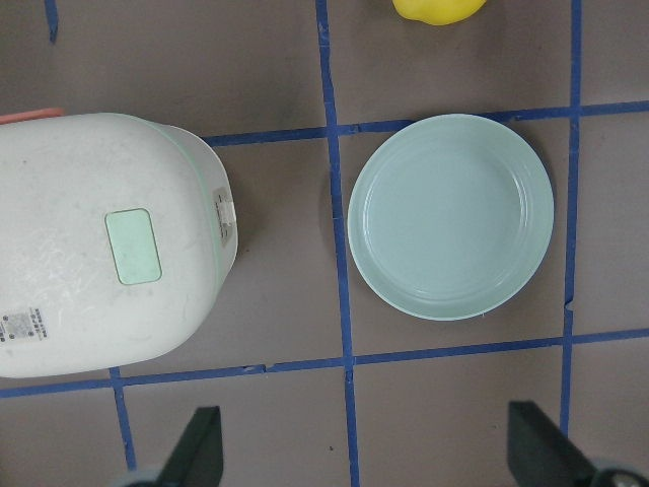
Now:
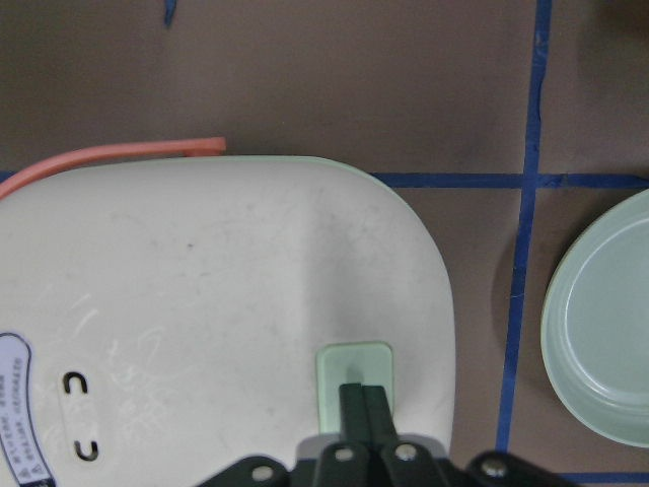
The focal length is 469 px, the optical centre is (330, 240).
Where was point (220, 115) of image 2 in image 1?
[99, 103]
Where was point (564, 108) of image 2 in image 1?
[348, 75]
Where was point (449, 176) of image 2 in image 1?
[273, 132]
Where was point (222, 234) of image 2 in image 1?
[41, 154]
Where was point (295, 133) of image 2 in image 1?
[156, 111]
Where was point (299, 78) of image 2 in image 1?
[153, 71]
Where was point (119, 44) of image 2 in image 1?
[20, 58]
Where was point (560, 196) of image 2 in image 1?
[356, 140]
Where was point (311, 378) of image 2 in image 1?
[104, 233]
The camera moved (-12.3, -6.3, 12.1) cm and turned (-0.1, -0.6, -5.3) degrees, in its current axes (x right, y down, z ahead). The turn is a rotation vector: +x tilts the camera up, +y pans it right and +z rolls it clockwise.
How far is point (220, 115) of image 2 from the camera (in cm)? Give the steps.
In image 1: (99, 103)
Lens distortion: small
Without the rotation = (99, 103) rotated by (0.1, 0.6, 5.3) degrees = (119, 82)
Shift in x = 119 - 220 = -101 px
Pixels from centre = 119 - 330 = -211 px
Depth = (focal length * move right - pixels from centre * move ahead) / shift = (469 * (-12.3) - (-211) * 12.1) / (-101) = (-5768.7 - (-2553.1)) / (-101) = -3215.6 / (-101) = 31.8 cm
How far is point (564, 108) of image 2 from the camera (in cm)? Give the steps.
In image 1: (348, 75)
Lens distortion: small
Without the rotation = (348, 75) rotated by (0.1, 0.6, 5.3) degrees = (368, 77)
Shift in x = 368 - 564 = -196 px
Pixels from centre = 368 - 330 = 38 px
Depth = (focal length * move right - pixels from centre * move ahead) / shift = (469 * (-12.3) - 38 * 12.1) / (-196) = (-5768.7 - 459.8) / (-196) = -6228.5 / (-196) = 31.8 cm
